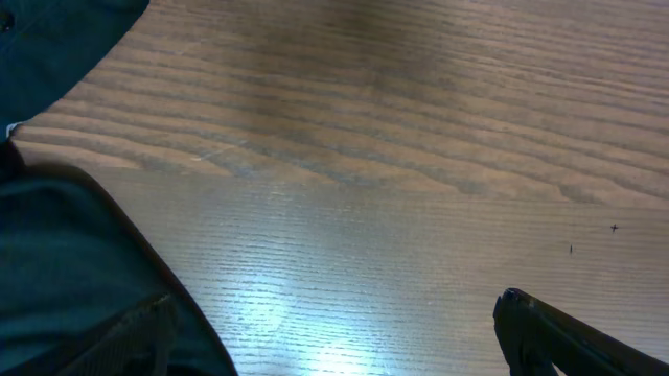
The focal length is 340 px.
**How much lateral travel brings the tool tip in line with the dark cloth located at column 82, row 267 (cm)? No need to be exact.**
17 centimetres left

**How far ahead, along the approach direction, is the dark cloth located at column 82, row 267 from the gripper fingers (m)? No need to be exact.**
about 0.10 metres

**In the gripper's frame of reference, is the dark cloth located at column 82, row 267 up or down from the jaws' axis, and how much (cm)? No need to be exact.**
7 centimetres down

